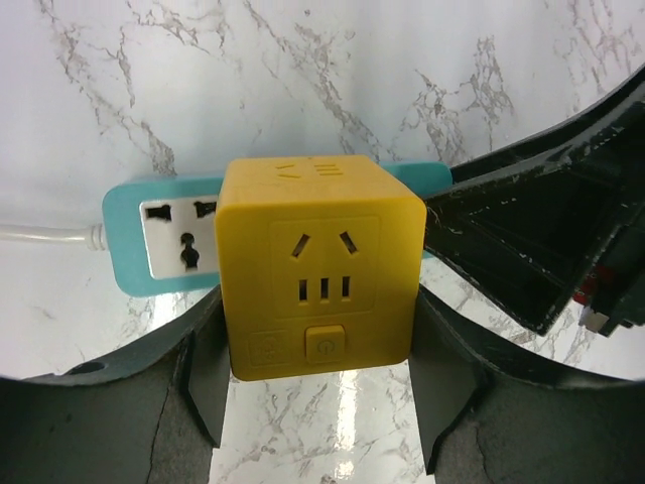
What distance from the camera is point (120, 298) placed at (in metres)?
0.195

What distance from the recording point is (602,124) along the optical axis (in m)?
0.117

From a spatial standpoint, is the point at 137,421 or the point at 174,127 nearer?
the point at 137,421

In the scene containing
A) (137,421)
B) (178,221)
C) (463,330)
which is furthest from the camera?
(178,221)

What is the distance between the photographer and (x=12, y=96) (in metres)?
0.180

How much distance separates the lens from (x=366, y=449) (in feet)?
0.754

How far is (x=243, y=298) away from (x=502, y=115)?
0.683 ft

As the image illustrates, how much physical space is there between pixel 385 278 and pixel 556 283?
0.226ft

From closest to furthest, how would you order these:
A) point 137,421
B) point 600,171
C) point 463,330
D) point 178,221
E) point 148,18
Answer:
point 137,421 < point 463,330 < point 600,171 < point 178,221 < point 148,18

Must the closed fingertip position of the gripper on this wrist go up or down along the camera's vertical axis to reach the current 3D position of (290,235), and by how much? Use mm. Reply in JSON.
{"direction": "up", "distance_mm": 21}

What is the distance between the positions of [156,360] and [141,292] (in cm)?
10.3

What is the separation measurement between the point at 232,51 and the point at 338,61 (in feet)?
0.185

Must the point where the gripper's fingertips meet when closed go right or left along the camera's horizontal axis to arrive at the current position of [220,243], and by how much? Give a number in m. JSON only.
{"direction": "left", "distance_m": 0.027}

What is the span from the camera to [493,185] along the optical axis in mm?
148

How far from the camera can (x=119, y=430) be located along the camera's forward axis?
0.201ft

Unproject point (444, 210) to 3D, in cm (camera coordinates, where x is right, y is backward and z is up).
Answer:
(4.9, -16.6, 1.4)

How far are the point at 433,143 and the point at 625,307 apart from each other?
13.3 centimetres

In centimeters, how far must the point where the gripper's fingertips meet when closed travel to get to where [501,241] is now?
7.2

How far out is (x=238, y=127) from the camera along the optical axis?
20.4cm

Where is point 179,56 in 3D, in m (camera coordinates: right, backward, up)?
(-0.074, -0.196, 0.093)

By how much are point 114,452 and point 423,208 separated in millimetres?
89

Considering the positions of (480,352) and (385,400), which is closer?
(480,352)

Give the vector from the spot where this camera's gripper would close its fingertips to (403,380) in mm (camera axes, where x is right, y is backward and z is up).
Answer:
(46, -84, -63)

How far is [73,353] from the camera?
7.50 inches

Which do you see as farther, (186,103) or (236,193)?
(186,103)

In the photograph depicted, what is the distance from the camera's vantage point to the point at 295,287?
0.368 feet

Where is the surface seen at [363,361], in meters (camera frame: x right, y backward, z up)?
(0.011, -0.125, -0.037)
